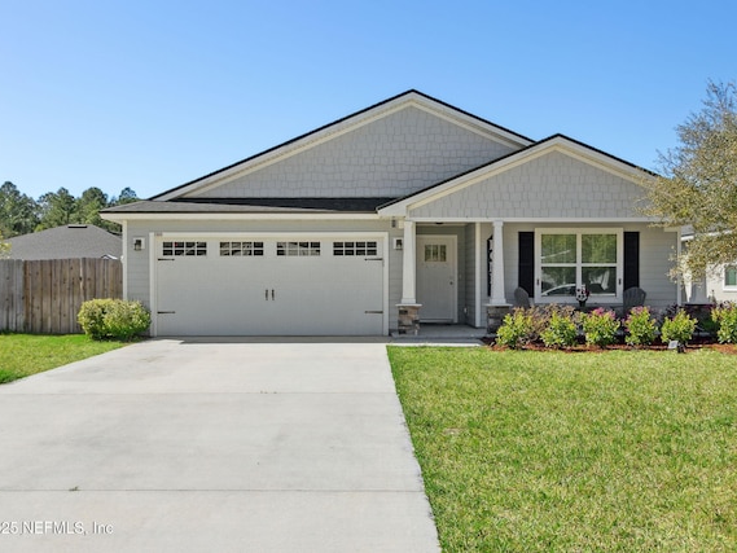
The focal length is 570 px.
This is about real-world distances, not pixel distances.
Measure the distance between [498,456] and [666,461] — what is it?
4.39ft

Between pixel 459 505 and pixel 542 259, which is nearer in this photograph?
pixel 459 505

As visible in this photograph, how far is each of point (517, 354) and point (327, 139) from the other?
319 inches

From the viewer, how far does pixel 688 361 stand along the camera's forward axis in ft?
29.4

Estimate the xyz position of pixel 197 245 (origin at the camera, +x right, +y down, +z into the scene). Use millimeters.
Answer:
(-4060, -740, 13646)

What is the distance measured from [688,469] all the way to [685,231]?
18546 mm

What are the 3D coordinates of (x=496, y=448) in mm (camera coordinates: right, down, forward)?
(1100, 1476, 4846)

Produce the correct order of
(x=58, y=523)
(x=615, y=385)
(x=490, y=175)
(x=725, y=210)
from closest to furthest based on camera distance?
(x=58, y=523), (x=615, y=385), (x=725, y=210), (x=490, y=175)

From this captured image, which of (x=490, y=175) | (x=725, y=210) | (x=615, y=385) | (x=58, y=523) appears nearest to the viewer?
(x=58, y=523)

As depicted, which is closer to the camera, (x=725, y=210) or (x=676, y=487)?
(x=676, y=487)

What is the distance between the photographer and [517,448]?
4.84 meters

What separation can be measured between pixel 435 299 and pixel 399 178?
3.43 metres

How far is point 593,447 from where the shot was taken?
4864 mm

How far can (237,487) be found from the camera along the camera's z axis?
422 centimetres

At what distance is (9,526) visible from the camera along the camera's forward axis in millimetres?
3623

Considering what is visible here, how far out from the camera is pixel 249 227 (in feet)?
44.1

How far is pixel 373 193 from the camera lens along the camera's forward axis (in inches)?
599

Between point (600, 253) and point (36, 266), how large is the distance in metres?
13.8

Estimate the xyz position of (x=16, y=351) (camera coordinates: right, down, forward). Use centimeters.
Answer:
(-675, 144, 1110)

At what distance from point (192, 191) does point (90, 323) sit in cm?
441

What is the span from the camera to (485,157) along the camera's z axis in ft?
50.2

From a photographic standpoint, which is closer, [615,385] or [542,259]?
[615,385]

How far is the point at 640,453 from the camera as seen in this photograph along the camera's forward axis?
469 centimetres
